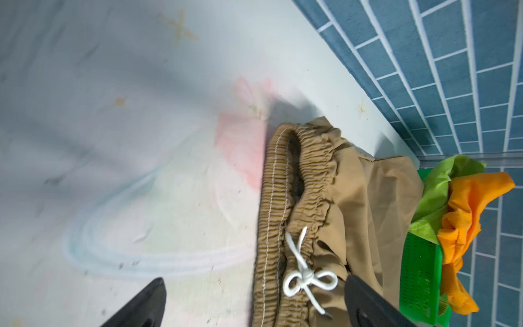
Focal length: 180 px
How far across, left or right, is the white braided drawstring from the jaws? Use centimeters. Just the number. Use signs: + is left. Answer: -5.4
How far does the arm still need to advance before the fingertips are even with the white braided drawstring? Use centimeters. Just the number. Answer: 6.3
